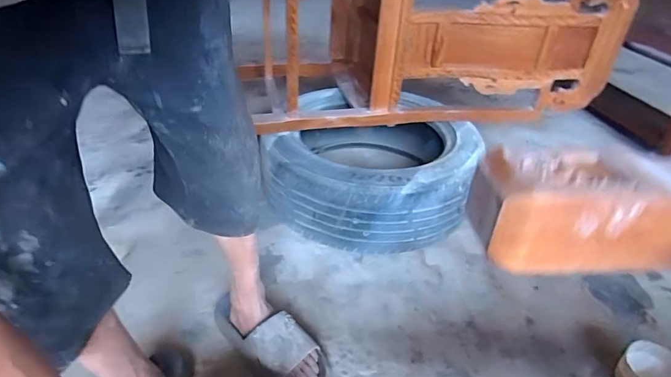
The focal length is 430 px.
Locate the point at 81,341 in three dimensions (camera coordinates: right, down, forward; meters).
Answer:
(-0.301, 0.179, 0.528)

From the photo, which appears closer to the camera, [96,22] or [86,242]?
[96,22]

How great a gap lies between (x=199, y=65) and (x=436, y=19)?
69.9cm

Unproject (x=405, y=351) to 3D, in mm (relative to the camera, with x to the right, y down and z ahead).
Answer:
(132, 303, 830)

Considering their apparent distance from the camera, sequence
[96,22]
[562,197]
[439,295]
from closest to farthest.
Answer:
[562,197] < [96,22] < [439,295]

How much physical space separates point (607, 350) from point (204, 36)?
88.6 cm

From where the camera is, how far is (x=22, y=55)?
0.388 m

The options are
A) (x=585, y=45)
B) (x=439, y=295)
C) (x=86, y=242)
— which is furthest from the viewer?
(x=585, y=45)

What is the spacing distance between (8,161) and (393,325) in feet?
2.317

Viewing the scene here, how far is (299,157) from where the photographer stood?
3.296 ft

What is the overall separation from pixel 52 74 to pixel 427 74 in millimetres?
882

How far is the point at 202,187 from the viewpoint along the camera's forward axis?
2.112 feet

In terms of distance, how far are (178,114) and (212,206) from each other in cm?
17.8

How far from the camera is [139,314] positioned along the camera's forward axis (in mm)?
930

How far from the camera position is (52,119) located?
422mm

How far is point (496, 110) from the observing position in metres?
1.189

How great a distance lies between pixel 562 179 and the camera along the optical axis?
0.206 meters

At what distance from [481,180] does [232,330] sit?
702 mm

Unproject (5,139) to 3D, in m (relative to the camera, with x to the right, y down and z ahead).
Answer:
(-0.301, -0.045, 0.393)

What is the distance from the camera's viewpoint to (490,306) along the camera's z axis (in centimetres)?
90.1

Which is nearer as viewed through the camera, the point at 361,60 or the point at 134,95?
the point at 134,95

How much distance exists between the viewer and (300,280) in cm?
94.3

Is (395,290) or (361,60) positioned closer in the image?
(395,290)
